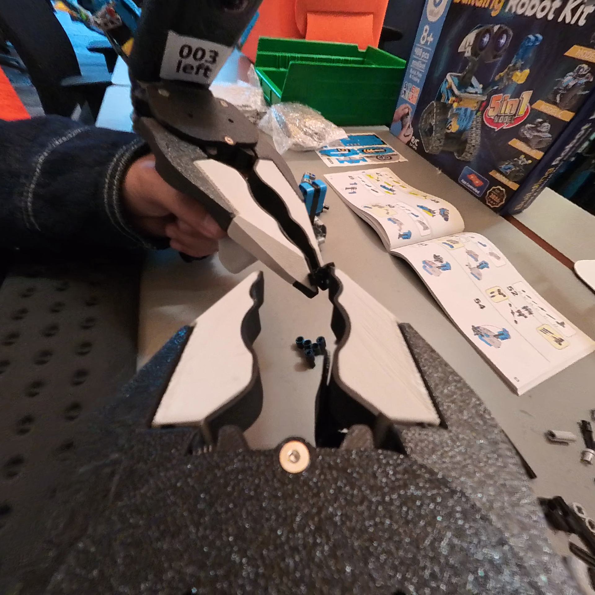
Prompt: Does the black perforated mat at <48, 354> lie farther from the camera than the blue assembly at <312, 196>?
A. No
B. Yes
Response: A

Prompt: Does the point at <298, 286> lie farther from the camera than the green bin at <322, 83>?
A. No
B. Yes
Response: A

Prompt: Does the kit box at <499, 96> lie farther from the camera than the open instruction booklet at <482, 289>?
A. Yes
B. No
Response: A

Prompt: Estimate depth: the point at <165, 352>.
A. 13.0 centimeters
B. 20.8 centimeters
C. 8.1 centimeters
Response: C

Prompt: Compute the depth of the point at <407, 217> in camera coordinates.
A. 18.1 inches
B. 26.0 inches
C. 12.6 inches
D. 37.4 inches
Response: C

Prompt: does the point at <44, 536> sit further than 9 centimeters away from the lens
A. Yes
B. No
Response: A

